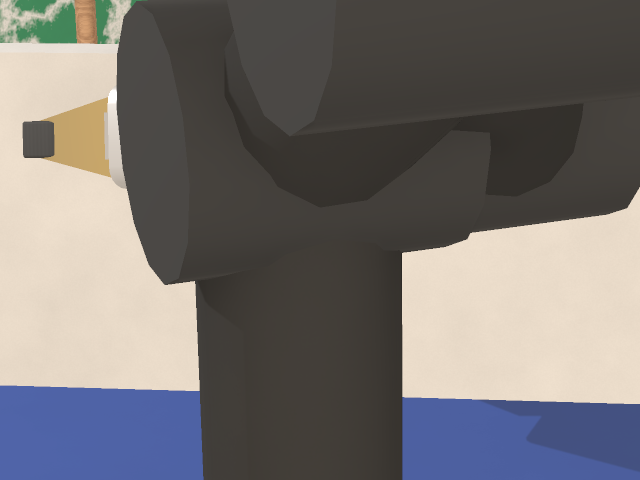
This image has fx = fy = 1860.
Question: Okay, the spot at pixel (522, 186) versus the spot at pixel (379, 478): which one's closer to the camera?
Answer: the spot at pixel (379, 478)

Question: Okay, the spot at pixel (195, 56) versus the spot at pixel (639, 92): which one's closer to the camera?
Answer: the spot at pixel (639, 92)

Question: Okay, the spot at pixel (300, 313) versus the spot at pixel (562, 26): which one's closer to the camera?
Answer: the spot at pixel (562, 26)

